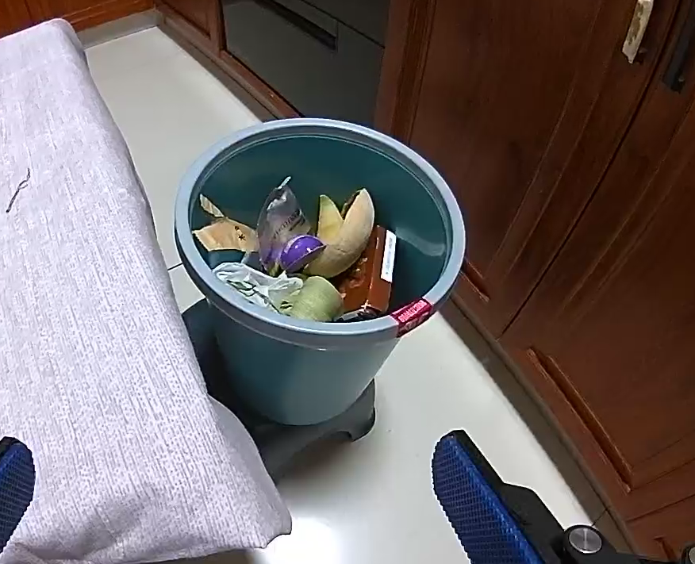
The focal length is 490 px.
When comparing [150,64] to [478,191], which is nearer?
[478,191]

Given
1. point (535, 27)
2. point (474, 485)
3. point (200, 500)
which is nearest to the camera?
point (474, 485)

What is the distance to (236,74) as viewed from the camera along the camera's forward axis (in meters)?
1.138

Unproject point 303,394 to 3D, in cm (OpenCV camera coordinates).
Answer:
(-4.0, 10.6, 45.1)

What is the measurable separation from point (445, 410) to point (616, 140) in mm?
495

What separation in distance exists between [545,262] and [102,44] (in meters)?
1.515

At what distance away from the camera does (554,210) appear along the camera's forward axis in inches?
21.74

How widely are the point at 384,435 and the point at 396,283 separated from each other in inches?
13.12

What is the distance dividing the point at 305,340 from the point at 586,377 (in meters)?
0.467

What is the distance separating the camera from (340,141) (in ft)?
1.490

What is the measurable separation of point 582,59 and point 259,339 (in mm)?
419

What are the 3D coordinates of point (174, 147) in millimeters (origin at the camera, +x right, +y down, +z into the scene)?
(-394, -319, 1063)

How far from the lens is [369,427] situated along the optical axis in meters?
0.716

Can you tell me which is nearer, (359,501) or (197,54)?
(359,501)

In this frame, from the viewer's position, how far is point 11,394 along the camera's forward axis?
0.205m

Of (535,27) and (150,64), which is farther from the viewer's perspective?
(150,64)

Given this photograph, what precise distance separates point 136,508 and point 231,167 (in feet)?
1.041

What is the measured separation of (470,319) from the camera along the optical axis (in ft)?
2.807

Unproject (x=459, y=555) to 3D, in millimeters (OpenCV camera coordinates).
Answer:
(186, 394, 631)

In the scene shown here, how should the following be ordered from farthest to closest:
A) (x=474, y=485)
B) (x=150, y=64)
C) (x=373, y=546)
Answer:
(x=150, y=64)
(x=373, y=546)
(x=474, y=485)

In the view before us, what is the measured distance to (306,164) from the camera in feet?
1.551

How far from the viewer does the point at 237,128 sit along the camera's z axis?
112.3 cm

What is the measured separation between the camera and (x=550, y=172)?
53.2 centimetres
